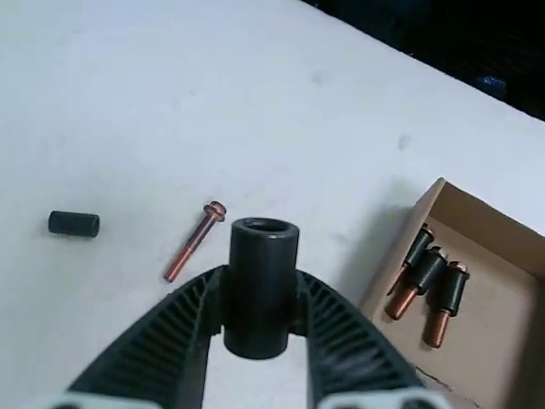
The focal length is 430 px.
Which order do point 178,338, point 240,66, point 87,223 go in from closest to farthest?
1. point 178,338
2. point 87,223
3. point 240,66

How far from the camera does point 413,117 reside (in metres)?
0.443

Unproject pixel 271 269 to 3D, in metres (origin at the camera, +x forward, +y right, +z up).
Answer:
(0.121, 0.000, -0.018)

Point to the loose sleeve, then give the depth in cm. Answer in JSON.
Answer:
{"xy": [75, 225], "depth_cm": 32.6}

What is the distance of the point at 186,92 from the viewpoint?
41.8 centimetres

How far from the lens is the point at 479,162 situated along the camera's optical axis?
427 millimetres

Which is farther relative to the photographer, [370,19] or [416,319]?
[370,19]

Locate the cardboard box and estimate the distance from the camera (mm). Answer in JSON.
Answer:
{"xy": [497, 335], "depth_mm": 342}

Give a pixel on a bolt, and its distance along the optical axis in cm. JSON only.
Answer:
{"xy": [189, 250], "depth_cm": 33.5}

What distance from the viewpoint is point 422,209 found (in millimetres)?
336

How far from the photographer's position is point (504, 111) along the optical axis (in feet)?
1.525

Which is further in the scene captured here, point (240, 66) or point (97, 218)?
point (240, 66)

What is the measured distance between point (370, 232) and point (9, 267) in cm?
28.6

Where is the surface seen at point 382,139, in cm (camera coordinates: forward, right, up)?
(42.4, 10.8, 6.5)

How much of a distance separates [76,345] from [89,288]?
0.042m

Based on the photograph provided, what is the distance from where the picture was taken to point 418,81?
46.9 centimetres

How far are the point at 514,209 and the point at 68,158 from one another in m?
0.406

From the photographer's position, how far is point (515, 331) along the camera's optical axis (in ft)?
1.132

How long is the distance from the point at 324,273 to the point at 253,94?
19.5 cm

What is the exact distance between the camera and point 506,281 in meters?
0.366
